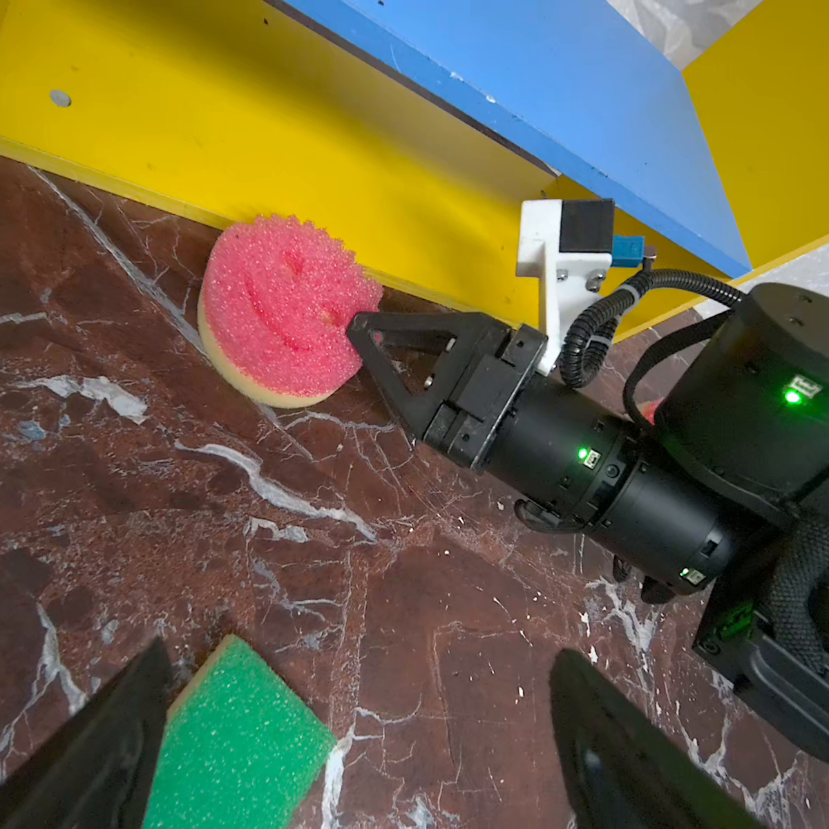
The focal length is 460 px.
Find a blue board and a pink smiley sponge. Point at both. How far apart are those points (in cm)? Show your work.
Blue board: at (546, 70), depth ~ 26.4 cm
Pink smiley sponge: at (288, 286), depth ~ 25.8 cm
Gap across the image ~ 18.7 cm
Depth gap = 26.4 - 25.8 = 0.6 cm
Total distance = sqrt(gap across the image**2 + depth gap**2) = sqrt(18.7**2 + 0.6**2) = 18.7 cm
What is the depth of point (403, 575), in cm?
28.7
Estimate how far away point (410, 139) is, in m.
0.403
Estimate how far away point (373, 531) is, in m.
0.285
